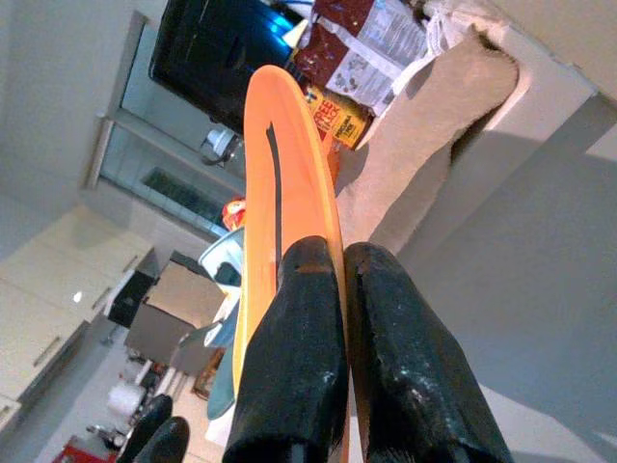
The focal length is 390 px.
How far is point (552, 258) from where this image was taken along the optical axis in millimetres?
322

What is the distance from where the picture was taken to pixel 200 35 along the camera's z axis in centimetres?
82.6

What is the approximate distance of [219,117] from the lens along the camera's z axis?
91.0cm

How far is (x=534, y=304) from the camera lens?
352 mm

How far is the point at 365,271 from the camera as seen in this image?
0.248 feet

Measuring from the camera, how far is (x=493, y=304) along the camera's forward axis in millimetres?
357

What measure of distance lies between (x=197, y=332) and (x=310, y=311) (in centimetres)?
35.8

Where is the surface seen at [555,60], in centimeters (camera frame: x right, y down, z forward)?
(15.1, -10.1, 23.6)

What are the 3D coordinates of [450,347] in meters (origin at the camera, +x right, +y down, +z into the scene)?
(0.023, 0.020, 0.063)

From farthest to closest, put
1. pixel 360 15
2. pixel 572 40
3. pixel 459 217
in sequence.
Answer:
pixel 360 15
pixel 459 217
pixel 572 40

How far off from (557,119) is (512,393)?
0.317m

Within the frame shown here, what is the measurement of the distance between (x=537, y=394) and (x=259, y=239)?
378mm

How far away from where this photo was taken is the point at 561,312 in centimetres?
35.4

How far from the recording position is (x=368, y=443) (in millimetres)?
63

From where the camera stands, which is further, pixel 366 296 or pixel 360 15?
pixel 360 15

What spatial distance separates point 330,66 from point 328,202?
0.553 m

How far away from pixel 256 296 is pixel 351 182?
0.312 m

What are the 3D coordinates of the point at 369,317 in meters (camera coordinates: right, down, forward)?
(0.010, 0.016, 0.066)

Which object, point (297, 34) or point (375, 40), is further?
point (297, 34)

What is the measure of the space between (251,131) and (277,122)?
5.2 cm

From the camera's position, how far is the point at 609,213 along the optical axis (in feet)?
0.967

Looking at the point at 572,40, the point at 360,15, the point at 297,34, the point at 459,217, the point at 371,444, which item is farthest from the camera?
the point at 297,34

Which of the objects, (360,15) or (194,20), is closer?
(360,15)
